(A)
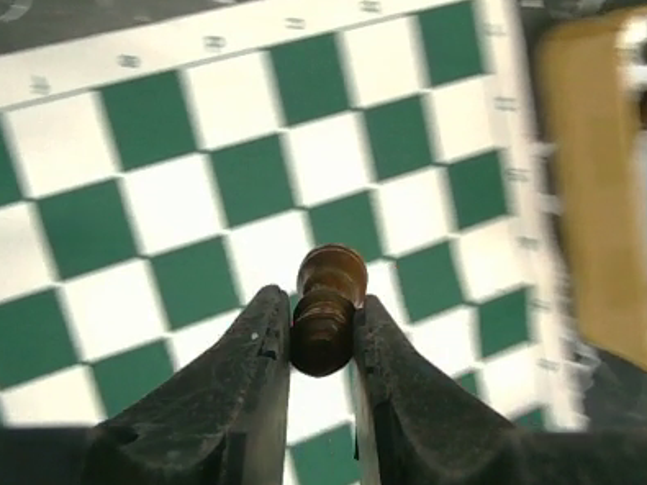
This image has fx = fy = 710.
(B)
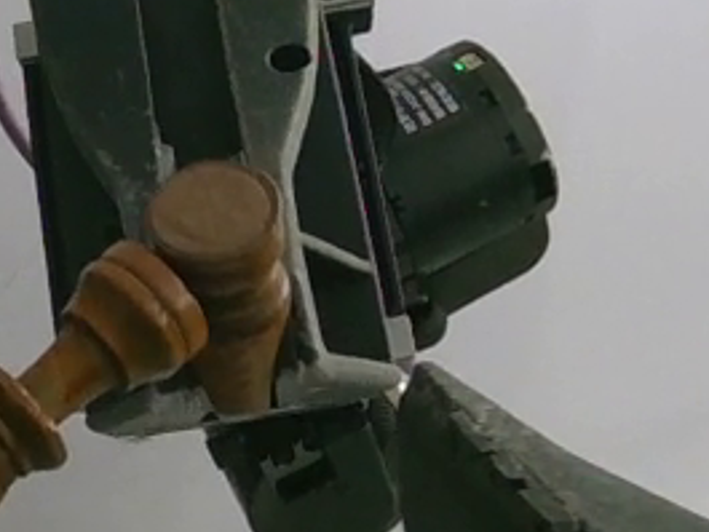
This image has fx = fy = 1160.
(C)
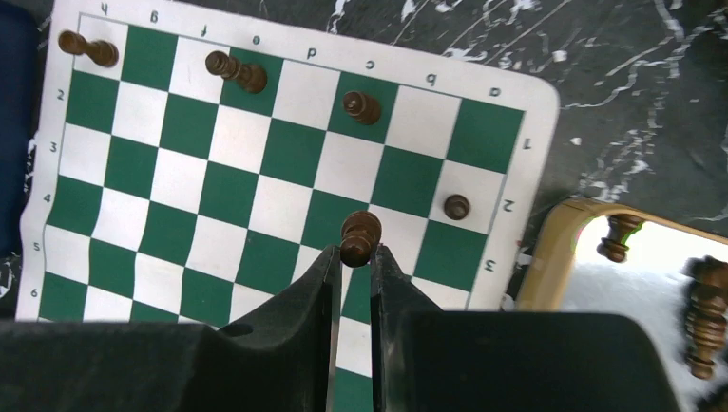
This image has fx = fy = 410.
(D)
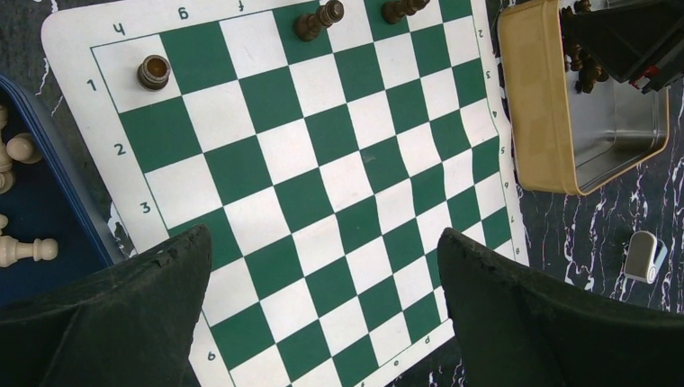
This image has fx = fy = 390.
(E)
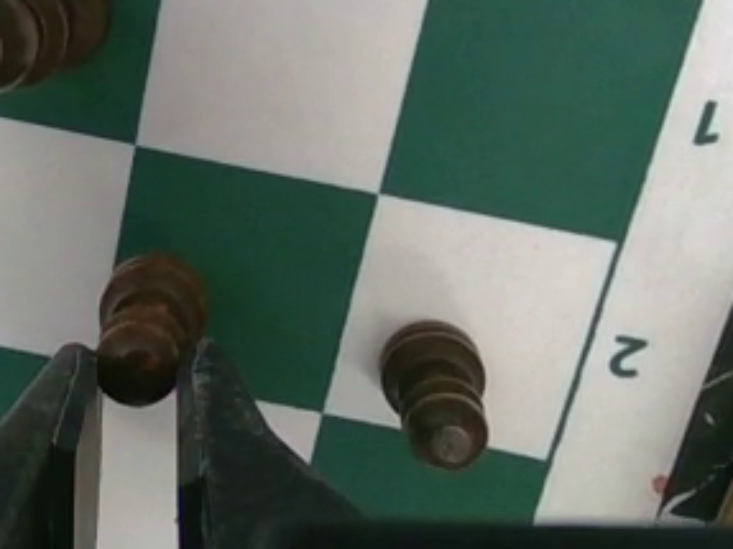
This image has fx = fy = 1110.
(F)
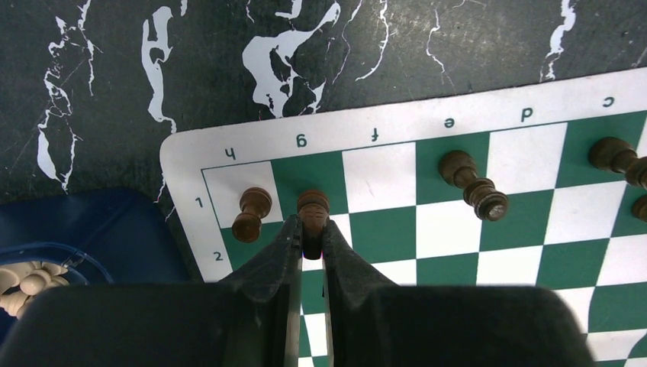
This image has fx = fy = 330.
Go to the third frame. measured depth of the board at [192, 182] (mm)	276
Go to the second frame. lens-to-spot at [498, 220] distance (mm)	333
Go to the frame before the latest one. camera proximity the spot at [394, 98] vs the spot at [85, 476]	spot at [85, 476]
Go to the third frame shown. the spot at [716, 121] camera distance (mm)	214
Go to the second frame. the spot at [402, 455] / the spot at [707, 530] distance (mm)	55
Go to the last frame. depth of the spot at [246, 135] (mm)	165
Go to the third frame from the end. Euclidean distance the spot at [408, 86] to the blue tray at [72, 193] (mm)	244
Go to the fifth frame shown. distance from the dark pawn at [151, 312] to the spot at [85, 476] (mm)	35
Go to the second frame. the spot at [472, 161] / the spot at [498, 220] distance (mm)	21
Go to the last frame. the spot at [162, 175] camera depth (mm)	176
